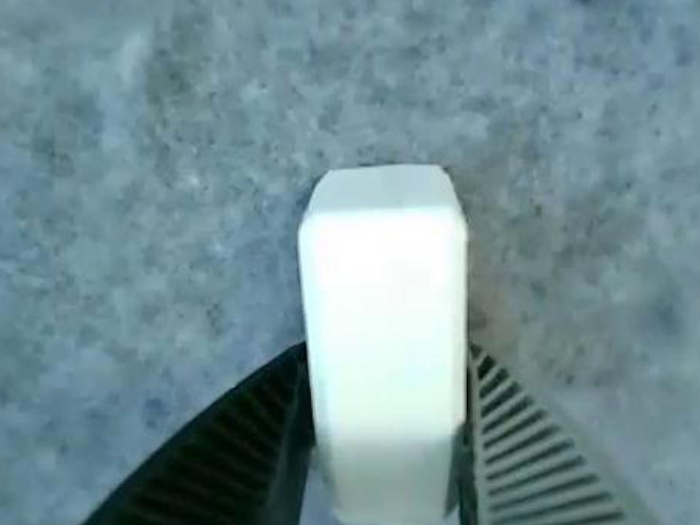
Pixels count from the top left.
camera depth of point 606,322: 139 mm.
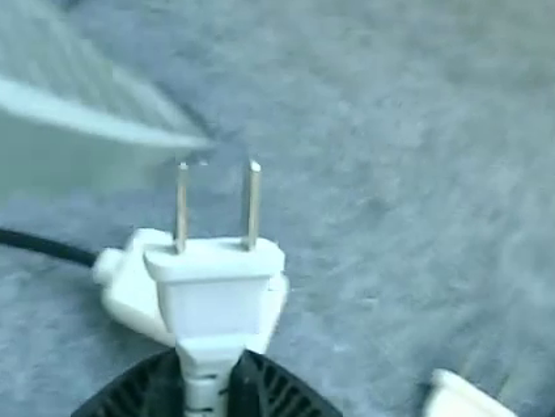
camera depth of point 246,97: 216 mm.
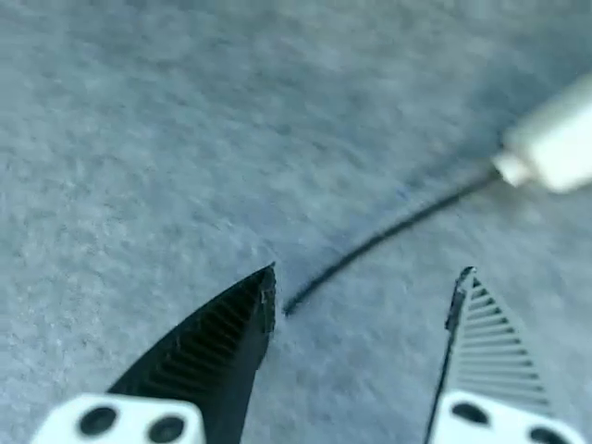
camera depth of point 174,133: 185 mm.
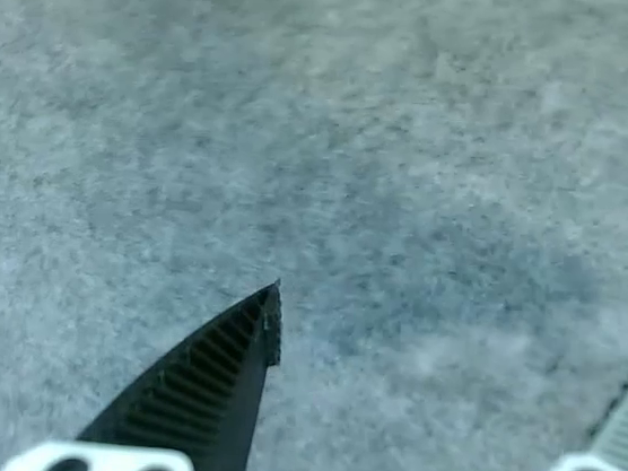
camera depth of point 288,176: 157 mm.
